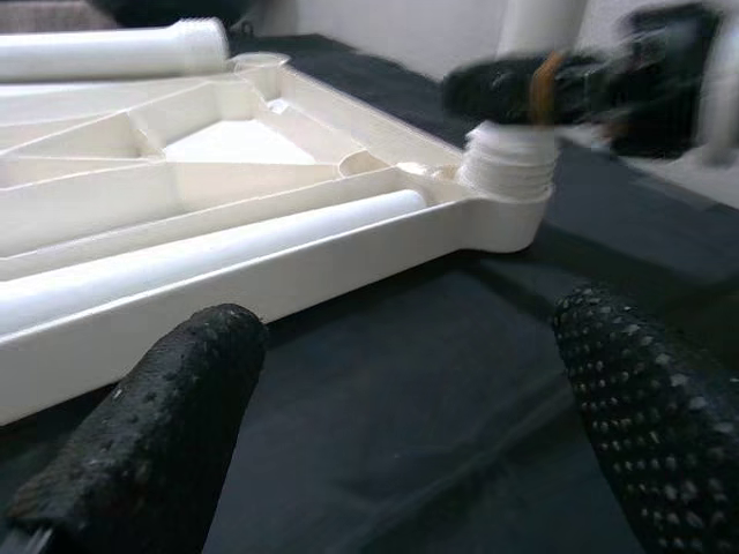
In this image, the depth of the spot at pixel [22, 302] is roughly 167 mm.
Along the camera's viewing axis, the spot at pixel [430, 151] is 307 mm out.
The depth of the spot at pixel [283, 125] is 397 mm.
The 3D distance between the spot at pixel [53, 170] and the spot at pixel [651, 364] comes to 287 mm.
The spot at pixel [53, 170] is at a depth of 250 mm.
